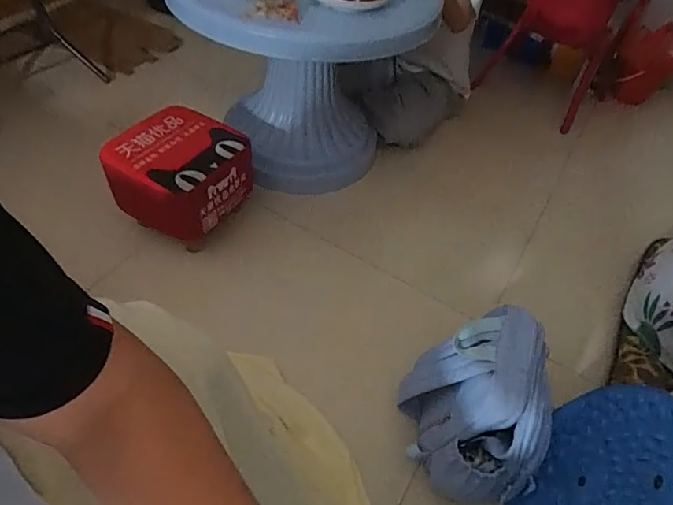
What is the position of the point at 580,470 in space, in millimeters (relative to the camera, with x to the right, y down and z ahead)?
(397, 355, 763)

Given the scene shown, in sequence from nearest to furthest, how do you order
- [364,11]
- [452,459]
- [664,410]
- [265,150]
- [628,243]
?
1. [664,410]
2. [452,459]
3. [364,11]
4. [265,150]
5. [628,243]

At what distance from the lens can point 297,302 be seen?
4.316 ft

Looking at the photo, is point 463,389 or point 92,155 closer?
point 463,389

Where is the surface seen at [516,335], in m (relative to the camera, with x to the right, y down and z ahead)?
(0.281, 0.129, 0.733)

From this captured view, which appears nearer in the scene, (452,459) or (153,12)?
(452,459)

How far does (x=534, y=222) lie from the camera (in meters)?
1.568

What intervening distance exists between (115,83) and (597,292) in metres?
1.846

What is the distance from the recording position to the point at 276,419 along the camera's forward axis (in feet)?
2.955

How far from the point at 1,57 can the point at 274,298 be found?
1.354 meters

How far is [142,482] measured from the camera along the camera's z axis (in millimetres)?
294

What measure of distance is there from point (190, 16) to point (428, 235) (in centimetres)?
106.0

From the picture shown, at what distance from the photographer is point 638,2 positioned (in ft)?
6.402

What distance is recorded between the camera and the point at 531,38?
198.3cm

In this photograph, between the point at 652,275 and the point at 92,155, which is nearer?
the point at 652,275

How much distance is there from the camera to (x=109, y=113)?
175.4 centimetres

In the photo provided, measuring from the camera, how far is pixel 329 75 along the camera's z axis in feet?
3.645

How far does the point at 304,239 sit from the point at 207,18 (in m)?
0.574

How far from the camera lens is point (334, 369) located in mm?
1255

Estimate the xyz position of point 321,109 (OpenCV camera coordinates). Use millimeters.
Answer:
(-38, -366, 1205)

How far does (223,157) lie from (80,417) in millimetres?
848

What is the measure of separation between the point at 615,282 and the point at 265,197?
46.52 inches

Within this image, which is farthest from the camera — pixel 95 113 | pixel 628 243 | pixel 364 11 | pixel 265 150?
pixel 95 113
